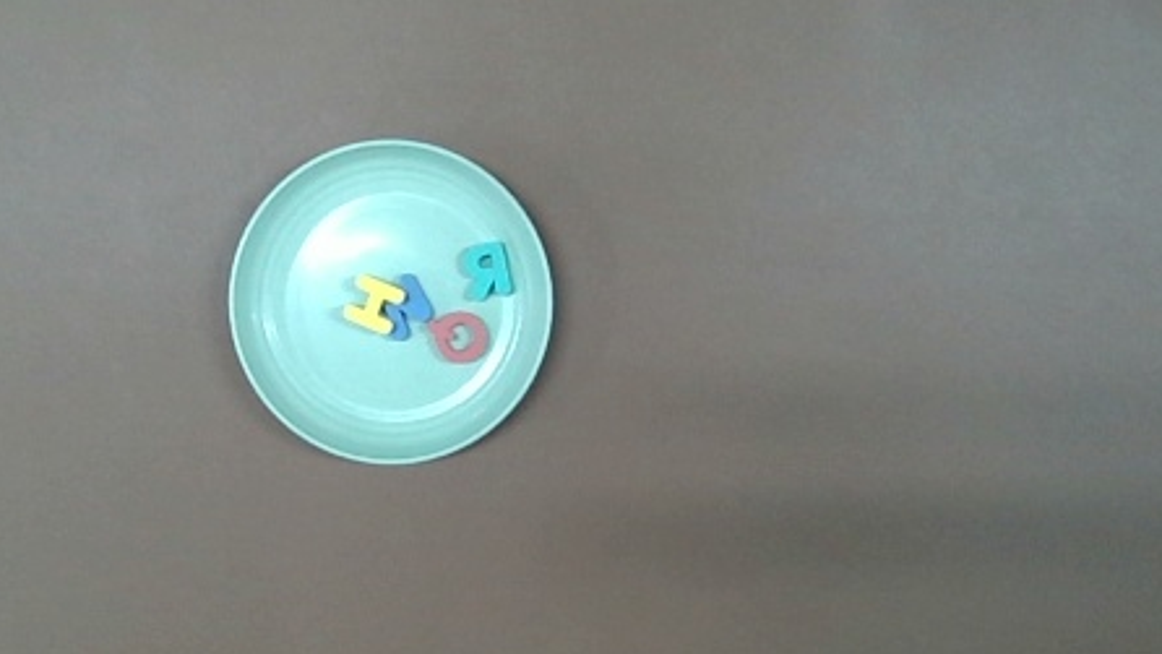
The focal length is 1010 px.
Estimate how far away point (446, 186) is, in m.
0.627
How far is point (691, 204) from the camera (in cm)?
63.7
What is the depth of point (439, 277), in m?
0.639
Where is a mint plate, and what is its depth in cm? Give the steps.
Location: (313, 376)
Edge pixels: (276, 187), (506, 417)
Span in the image = sqrt((506 - 276)**2 + (417 - 187)**2) = 325 px
Physical span ~ 20.0 cm
Distance = focal length * physical span / span in the image = 1010 * 20.0 / 325 = 62.2 cm
